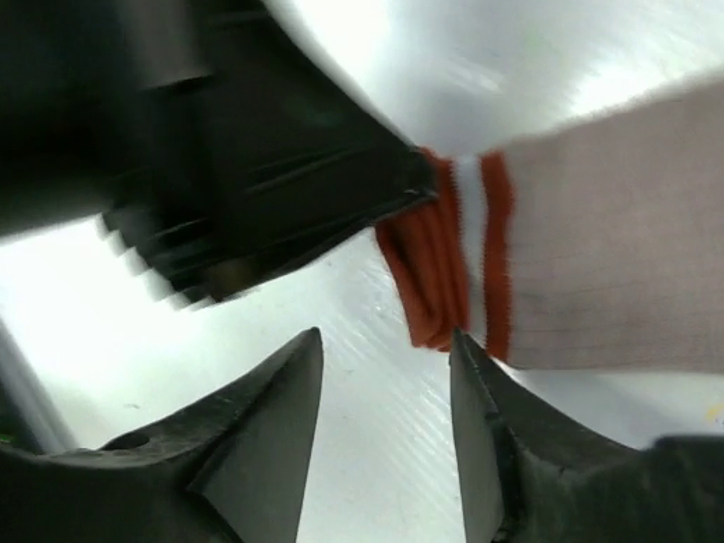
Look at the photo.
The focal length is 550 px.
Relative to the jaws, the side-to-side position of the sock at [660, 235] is 8.2 cm to the right.
